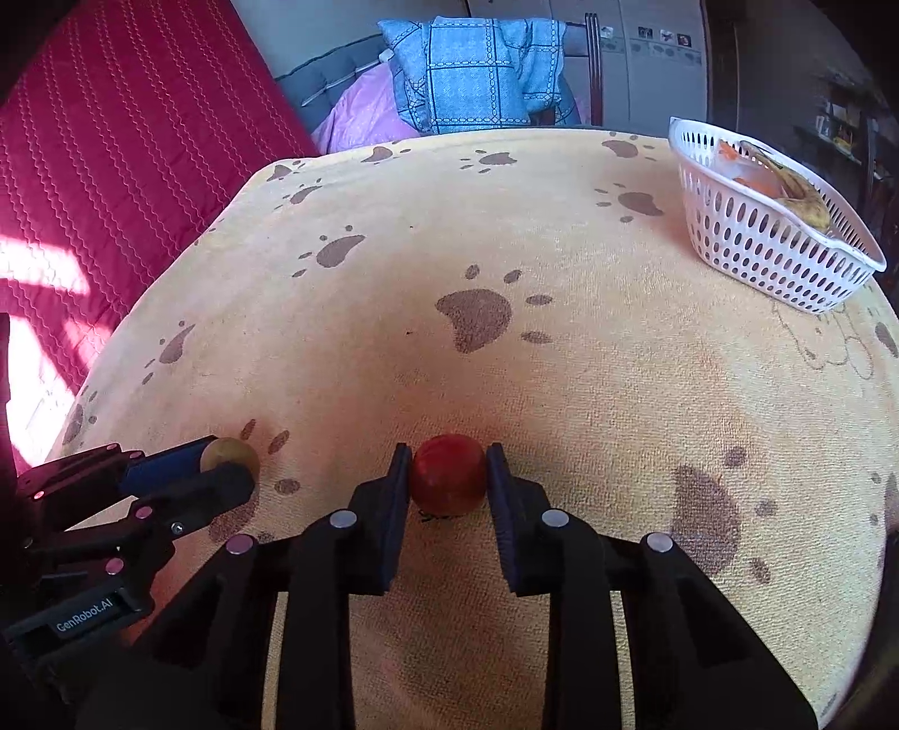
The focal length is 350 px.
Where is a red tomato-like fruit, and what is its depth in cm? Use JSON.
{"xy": [448, 479], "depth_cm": 10.7}
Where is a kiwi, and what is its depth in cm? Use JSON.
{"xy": [224, 451], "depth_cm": 12.0}
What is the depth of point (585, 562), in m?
0.061
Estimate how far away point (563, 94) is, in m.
0.564
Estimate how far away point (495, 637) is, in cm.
9.0
